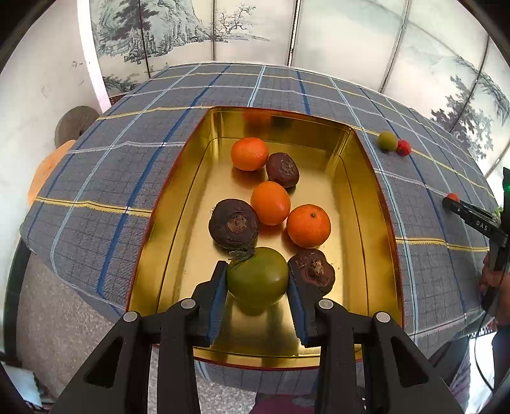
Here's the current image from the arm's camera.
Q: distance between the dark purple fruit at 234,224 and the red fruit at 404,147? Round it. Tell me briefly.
About 32cm.
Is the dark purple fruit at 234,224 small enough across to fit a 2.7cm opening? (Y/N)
N
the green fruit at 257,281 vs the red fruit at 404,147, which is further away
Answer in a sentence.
The red fruit lies farther out.
